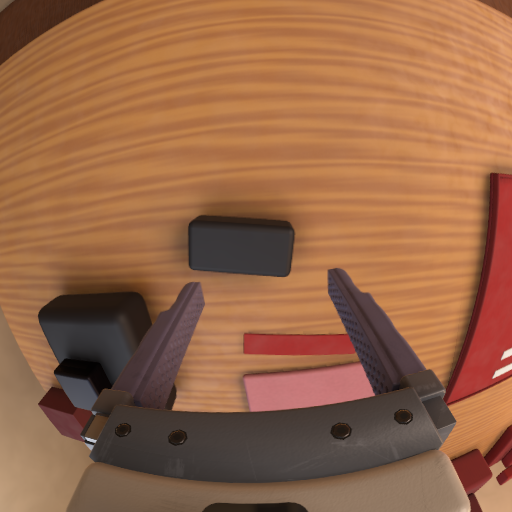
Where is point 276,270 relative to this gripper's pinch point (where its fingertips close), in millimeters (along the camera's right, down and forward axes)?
(17, -4, 127)

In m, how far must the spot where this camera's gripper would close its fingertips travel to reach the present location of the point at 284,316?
0.215

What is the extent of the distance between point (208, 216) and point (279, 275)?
4.31 inches

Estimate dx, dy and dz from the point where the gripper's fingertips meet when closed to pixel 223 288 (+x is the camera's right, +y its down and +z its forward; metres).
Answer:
(-0.050, 0.024, 0.190)

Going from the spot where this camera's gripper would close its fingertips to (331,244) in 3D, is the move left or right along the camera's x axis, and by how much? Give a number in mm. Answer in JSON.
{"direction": "right", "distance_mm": 93}

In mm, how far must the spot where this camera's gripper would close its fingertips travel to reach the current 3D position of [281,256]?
125

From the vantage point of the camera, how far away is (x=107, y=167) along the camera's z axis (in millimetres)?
308

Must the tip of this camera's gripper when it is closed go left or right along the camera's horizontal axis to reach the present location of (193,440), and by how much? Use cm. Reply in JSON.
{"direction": "left", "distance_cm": 2.0}

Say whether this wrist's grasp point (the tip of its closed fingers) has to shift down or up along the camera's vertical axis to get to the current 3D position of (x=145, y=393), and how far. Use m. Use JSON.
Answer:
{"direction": "down", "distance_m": 0.027}

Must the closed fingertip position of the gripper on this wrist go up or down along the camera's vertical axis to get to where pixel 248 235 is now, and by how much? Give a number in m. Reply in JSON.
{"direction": "up", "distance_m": 0.042}

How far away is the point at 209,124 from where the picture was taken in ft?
0.953

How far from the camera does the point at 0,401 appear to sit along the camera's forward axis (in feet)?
2.861

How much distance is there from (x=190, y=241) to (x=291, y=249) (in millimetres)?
112

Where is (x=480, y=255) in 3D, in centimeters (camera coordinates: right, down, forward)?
(37.8, -0.1, 33.0)

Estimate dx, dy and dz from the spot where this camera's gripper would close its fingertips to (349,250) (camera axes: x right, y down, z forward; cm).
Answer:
(11.9, -2.8, 16.9)

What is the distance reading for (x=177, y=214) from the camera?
12.87 inches

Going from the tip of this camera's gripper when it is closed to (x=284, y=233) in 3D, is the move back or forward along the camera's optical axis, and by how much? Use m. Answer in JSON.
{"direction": "forward", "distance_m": 0.113}

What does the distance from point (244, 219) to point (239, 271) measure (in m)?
0.061

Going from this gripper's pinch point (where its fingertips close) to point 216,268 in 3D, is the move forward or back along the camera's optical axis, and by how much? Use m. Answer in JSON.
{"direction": "forward", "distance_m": 0.128}

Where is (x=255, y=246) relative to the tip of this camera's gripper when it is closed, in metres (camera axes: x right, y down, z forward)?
(-0.006, -0.031, 0.119)
